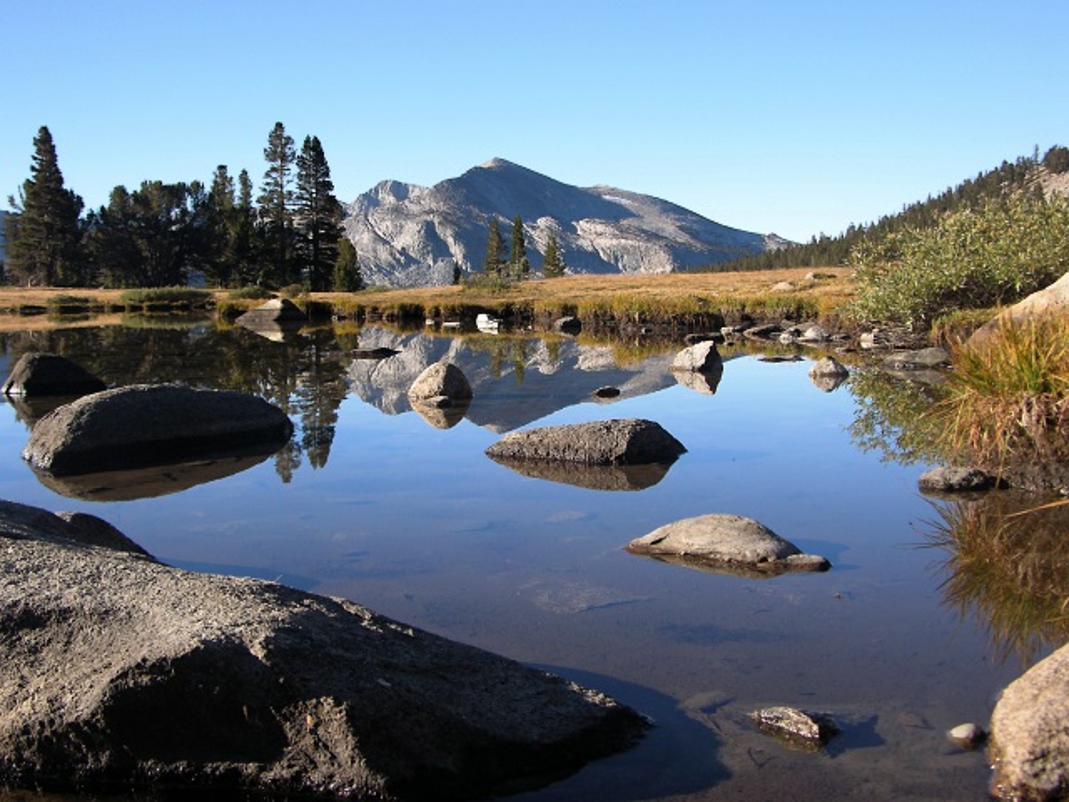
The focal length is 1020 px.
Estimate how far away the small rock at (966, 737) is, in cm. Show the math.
Endpoints: (946, 734), (986, 734)
True size ≈ 21.8 cm
Apparent size = 986 − 946 = 40 px
Distance from the camera = focal length × true size / apparent size = 1020 × 21.8 / 40 = 555.9 cm
